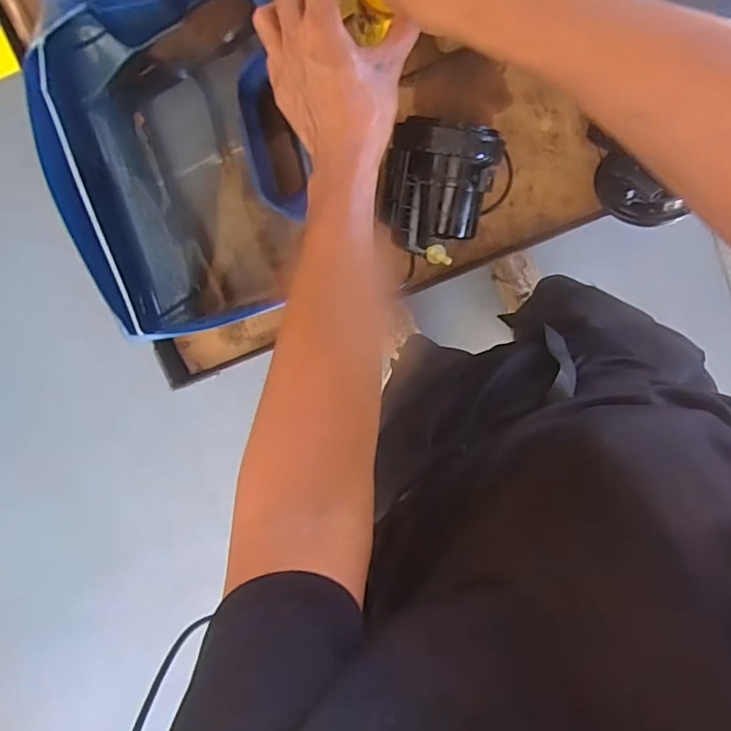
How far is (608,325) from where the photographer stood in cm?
52.4

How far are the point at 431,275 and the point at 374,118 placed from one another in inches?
8.15

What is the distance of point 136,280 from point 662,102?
471 mm

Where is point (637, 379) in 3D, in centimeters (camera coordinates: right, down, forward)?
(22.4, 1.1, 43.1)

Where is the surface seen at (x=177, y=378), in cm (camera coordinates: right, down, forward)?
(-19.2, 1.2, 56.3)

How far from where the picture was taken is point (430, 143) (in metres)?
0.448

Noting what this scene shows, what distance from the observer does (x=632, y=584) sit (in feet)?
0.830

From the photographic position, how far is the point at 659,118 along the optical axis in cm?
23.3

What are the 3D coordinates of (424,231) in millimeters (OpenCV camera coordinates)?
(55, -124, 486)

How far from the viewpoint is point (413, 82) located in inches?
20.75

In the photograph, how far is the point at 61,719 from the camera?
5.686ft

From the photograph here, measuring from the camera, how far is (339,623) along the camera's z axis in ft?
0.903

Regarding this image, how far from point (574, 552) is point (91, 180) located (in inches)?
20.12

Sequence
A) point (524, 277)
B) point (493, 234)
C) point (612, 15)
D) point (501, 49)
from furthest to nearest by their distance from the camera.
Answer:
point (524, 277) > point (493, 234) > point (501, 49) > point (612, 15)

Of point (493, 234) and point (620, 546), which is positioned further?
point (493, 234)

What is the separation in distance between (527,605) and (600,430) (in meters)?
0.135

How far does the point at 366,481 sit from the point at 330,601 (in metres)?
0.075

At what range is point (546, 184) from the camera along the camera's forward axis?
534mm

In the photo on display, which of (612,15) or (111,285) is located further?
(111,285)

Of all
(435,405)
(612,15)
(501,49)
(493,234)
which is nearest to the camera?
(612,15)

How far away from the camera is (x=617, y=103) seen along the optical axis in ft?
0.789

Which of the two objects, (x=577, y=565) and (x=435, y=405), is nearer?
(x=577, y=565)

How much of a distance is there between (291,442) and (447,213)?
10.41 inches
